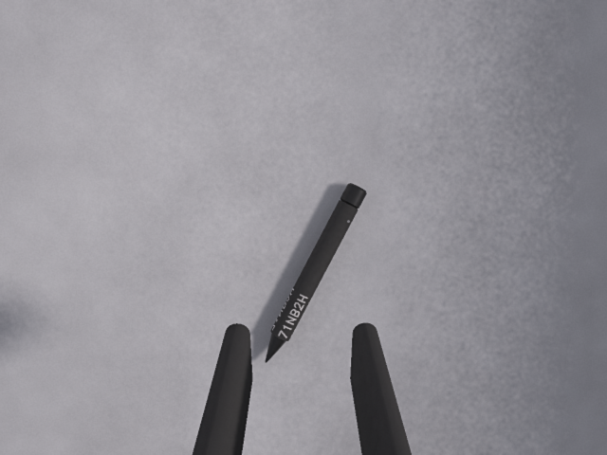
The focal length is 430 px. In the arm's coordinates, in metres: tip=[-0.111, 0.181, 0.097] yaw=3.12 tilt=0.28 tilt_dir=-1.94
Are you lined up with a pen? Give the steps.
Pen: pixel (315, 267)
Where the gripper would land: (282, 276)
Error right in the image ~ 0.016 m
Error up in the image ~ 0.006 m
Image right, in the arm's axes = (cos(yaw), sin(yaw)) = (cos(3.12), sin(3.12)) = (-1.000, 0.022)
Image up, in the arm's axes = (-sin(yaw), cos(yaw)) = (-0.022, -1.000)
Move = error right * image right + error up * image up = 0.016 * (-1.000, 0.022) + 0.006 * (-0.022, -1.000) = (-0.016, -0.006) m
New position = tip + move = (-0.111, 0.181) + (-0.016, -0.006) = (-0.127, 0.175) m
Distance to move = sqrt((-0.016)**2 + (-0.006)**2) = 0.017 m
Lined up (within 0.02 m)? 0.017 < 0.02, so yes
